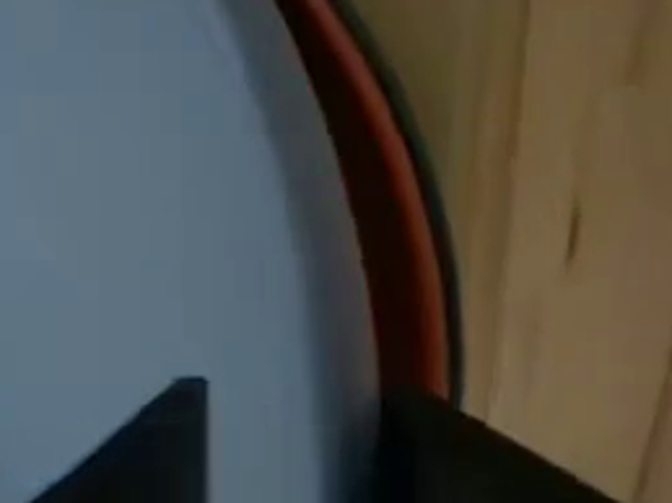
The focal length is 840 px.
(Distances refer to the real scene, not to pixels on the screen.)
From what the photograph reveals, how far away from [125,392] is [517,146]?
18.5 centimetres

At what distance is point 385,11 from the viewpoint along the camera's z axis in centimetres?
30.9

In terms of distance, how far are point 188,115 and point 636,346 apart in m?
0.210

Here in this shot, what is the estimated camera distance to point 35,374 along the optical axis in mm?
171

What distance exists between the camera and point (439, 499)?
8.3 centimetres

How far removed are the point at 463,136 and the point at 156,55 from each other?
0.614 ft

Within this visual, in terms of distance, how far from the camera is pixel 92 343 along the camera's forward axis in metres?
0.160

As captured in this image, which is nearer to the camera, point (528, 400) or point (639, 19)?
point (639, 19)

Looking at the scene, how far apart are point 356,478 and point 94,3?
9.1 cm

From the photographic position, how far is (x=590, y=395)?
30.4cm

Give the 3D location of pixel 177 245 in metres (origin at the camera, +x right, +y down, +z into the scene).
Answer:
(-0.027, -0.001, 0.142)

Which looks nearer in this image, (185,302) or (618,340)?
(185,302)

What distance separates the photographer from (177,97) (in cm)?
13.3

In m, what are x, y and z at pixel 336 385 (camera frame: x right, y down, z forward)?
(0.000, 0.014, 0.091)

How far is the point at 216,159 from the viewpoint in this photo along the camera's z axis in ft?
0.429

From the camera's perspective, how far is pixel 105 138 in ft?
0.482

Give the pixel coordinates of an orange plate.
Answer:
[387,216]

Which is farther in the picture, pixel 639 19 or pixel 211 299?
pixel 639 19
